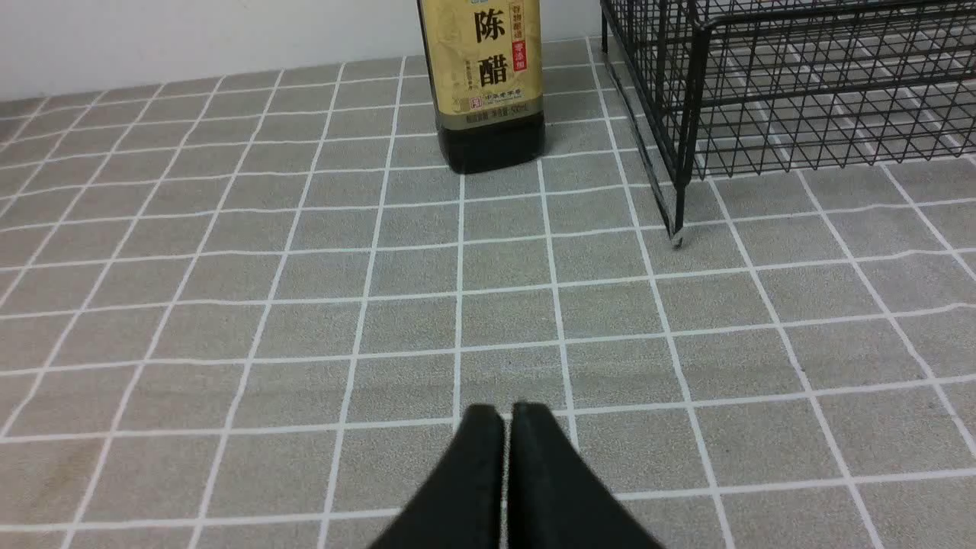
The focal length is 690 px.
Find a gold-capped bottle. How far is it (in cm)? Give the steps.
Position in the image: (483, 35)
Edges: (431, 87), (542, 81)
Size in the image = √((542 − 431)² + (87 − 81)²) = 111 px
Actual size ≈ 6.2 cm
Depth = focal length × actual size / size in the image = 690 × 6.2 / 111 = 38.5 cm
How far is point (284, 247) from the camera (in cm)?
38.0
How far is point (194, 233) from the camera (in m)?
0.394
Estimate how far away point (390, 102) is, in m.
0.501
